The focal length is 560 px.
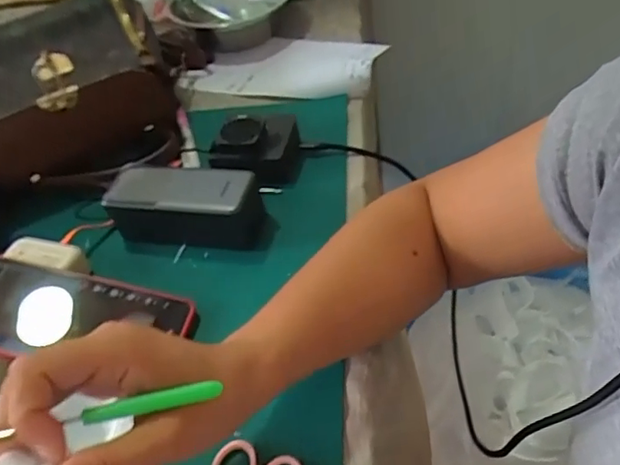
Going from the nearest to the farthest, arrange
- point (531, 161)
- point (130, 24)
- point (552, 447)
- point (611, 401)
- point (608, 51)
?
point (611, 401) < point (531, 161) < point (130, 24) < point (552, 447) < point (608, 51)

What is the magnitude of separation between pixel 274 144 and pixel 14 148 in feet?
0.781

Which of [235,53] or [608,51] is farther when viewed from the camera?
[608,51]

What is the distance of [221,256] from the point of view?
506 mm

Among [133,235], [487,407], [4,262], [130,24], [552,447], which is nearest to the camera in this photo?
[4,262]

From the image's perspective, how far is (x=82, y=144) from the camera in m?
0.571

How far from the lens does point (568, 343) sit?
90.7cm

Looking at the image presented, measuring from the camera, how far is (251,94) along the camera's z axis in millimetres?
675

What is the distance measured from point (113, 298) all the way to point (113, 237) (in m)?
0.089

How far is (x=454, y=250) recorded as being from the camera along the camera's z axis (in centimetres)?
43.3

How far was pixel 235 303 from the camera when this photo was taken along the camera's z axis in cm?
47.0

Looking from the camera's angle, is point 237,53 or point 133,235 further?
point 237,53

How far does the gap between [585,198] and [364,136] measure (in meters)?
0.348

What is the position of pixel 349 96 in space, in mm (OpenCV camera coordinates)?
(45, -154, 639)

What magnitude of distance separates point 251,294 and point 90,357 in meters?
0.220

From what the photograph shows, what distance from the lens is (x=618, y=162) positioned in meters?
0.273

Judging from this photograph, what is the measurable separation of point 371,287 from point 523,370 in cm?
50.9

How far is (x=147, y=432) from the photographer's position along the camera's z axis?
0.263 metres

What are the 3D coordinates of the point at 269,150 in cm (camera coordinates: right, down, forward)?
(-3.8, -7.8, 54.1)

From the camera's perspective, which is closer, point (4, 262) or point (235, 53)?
point (4, 262)

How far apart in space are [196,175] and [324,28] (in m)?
0.451

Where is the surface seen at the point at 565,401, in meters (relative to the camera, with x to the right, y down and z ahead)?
(0.361, 0.239, 0.771)

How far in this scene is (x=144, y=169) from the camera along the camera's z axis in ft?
1.696
